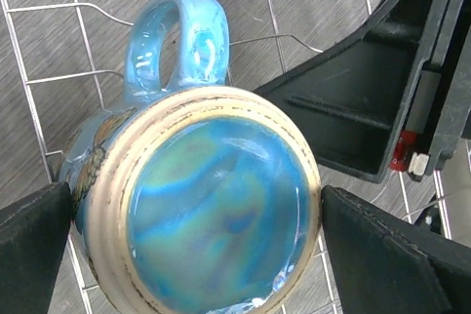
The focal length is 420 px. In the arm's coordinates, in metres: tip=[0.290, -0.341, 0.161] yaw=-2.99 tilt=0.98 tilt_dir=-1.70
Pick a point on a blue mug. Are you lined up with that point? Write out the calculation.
Blue mug: at (191, 176)
Spot straight below the gripper: (194, 194)
Offset right in the picture ≈ -0.008 m
Offset up in the picture ≈ 0.006 m
Picture right, in the arm's axes = (cos(yaw), sin(yaw)) = (cos(-2.99), sin(-2.99)) = (-0.989, -0.151)
Picture up, in the arm's axes = (-sin(yaw), cos(yaw)) = (0.151, -0.989)
Move = offset right × picture right + offset up × picture up = -0.008 × (-0.989, -0.151) + 0.006 × (0.151, -0.989) = (0.009, -0.005) m
Goal = tip + move = (0.290, -0.341) + (0.009, -0.005) = (0.299, -0.346) m
Length of the move = √(0.009² + (-0.005)²) = 0.010 m
Lined up (within 0.02 m)? 0.010 < 0.02, so yes
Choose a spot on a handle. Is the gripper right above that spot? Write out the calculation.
Handle: at (185, 7)
Spot straight below the gripper: (194, 194)
Offset right in the picture ≈ -0.004 m
Offset up in the picture ≈ 0.065 m
Picture right, in the arm's axes = (cos(yaw), sin(yaw)) = (cos(-2.99), sin(-2.99)) = (-0.989, -0.151)
Picture up, in the arm's axes = (-sin(yaw), cos(yaw)) = (0.151, -0.989)
Move = offset right × picture right + offset up × picture up = -0.004 × (-0.989, -0.151) + 0.065 × (0.151, -0.989) = (0.014, -0.064) m
Goal = tip + move = (0.290, -0.341) + (0.014, -0.064) = (0.304, -0.405) m
Length of the move = √(0.014² + (-0.064)²) = 0.066 m
Lined up (within 0.02 m)? 0.066 ≥ 0.02, so no
